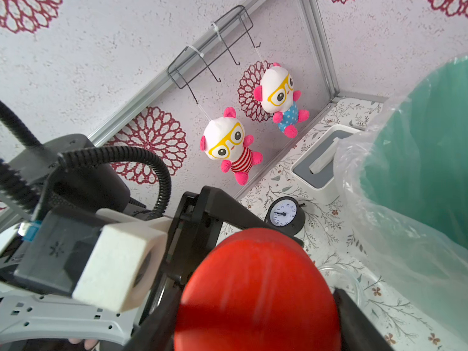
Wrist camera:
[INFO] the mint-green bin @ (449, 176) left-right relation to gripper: right
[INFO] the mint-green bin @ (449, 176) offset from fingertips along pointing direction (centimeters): 20
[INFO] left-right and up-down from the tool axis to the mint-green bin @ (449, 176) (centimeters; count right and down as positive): 26, 4
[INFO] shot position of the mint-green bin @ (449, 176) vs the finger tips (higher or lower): higher
